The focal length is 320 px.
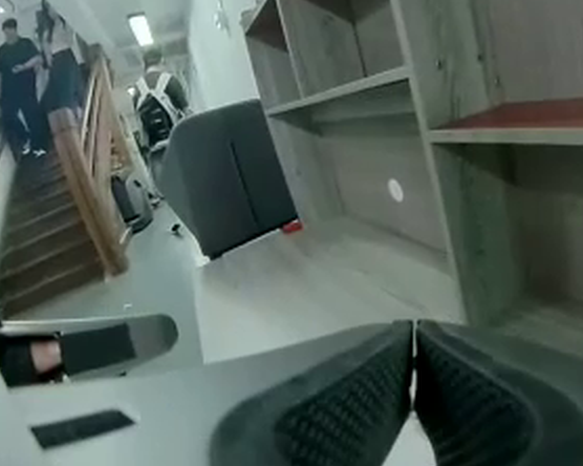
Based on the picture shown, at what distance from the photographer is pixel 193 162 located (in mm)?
918

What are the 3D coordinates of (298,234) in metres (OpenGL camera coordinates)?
(0.020, -0.003, -0.912)

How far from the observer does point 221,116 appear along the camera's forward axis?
2.942 feet

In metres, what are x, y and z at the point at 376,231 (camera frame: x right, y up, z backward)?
(0.198, -0.001, -0.746)

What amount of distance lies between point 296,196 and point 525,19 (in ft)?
2.400

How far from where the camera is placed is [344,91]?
0.378 metres

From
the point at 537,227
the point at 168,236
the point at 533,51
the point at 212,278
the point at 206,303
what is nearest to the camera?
the point at 533,51

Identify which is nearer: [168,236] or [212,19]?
[212,19]

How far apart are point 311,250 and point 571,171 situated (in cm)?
60.6

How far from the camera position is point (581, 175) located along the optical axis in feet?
0.764

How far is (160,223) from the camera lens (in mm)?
3880

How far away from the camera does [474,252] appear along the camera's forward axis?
324 millimetres

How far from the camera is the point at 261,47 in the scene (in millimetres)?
763

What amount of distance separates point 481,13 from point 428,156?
0.596ft

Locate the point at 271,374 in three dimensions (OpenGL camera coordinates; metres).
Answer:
(-0.007, -0.037, -0.086)

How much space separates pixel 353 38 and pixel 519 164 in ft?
1.293

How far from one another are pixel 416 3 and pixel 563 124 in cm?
18.0

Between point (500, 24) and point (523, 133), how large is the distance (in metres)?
0.185

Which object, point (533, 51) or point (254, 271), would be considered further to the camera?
point (254, 271)

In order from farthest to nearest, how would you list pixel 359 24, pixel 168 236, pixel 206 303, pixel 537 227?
1. pixel 168 236
2. pixel 206 303
3. pixel 359 24
4. pixel 537 227

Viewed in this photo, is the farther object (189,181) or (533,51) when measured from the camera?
(189,181)

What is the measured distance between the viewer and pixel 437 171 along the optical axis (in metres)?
0.279

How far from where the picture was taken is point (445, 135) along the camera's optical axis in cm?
24.6
